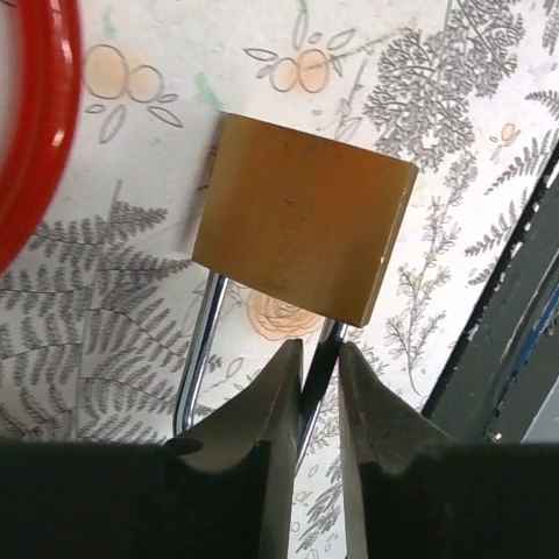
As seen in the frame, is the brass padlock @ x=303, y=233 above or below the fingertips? The brass padlock @ x=303, y=233 appears above the fingertips in the frame.
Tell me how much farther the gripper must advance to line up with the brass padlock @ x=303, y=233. About 14 millimeters, forward only.
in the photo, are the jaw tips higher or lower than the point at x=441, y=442 The jaw tips are higher in the photo.
